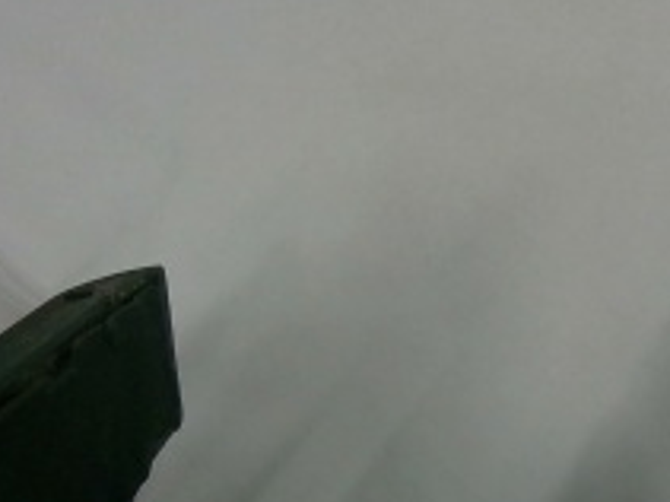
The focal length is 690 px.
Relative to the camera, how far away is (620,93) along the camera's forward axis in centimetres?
17.1

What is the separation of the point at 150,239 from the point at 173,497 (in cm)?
5.7

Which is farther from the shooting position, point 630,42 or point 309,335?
point 630,42

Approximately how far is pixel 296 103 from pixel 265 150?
1.6 cm

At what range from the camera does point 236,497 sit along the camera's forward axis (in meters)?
0.13

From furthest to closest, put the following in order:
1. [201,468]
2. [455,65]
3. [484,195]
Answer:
[455,65], [484,195], [201,468]

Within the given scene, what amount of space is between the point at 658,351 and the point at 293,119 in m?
0.10

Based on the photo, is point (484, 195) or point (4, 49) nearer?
point (484, 195)

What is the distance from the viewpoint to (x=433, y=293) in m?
0.15

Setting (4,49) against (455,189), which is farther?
(4,49)

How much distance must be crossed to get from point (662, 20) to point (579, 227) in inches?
2.90

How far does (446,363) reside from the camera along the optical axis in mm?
142

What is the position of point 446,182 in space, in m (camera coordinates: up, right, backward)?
(0.016, 0.027, -0.163)

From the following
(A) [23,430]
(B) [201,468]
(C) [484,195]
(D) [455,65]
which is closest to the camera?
(A) [23,430]

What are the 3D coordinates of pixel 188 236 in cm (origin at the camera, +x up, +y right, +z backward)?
(0.3, -3.2, -16.3)

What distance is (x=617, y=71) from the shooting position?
0.17m

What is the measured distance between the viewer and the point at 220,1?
199 mm

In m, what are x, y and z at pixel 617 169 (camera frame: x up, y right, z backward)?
(0.020, 0.069, -0.160)

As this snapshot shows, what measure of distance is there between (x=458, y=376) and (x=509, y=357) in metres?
0.01

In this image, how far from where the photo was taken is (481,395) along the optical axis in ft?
0.45

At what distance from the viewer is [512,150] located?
0.544 feet

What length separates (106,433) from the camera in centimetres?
8.0
